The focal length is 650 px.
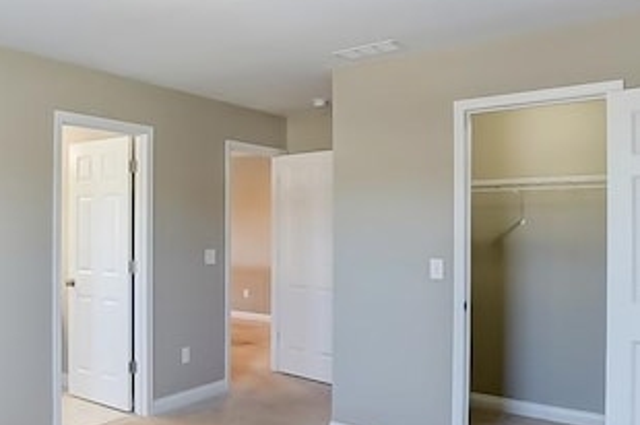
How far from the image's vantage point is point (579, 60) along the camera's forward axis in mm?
3616

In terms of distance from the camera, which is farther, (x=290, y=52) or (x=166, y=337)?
(x=166, y=337)

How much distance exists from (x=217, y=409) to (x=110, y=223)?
160cm

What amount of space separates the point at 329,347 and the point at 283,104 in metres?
2.13

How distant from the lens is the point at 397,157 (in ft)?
13.6

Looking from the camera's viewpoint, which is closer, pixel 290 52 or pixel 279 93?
pixel 290 52

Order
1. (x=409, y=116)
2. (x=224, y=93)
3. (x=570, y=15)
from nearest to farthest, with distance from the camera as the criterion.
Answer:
1. (x=570, y=15)
2. (x=409, y=116)
3. (x=224, y=93)

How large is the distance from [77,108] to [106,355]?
6.22ft

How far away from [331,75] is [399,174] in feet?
2.83

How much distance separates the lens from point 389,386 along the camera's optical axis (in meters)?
4.13

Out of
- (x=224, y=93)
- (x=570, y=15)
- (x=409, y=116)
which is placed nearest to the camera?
(x=570, y=15)

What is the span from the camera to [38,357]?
3.78m

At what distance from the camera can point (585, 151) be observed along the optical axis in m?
4.83

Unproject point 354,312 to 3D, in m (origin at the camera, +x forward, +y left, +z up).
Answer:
(4.26, -0.20, -0.64)

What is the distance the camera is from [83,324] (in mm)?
4898

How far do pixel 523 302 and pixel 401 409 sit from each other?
145 cm

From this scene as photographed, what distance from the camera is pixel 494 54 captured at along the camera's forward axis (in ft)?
12.6

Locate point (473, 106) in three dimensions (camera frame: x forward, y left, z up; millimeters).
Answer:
(3893, -844, 600)

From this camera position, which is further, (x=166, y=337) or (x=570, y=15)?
(x=166, y=337)

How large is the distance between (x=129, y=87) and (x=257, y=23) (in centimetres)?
147

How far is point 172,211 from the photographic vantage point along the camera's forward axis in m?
4.79

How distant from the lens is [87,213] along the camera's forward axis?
4.85 metres

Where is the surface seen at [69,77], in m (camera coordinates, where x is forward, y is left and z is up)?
(3.98, 1.60, 0.86)
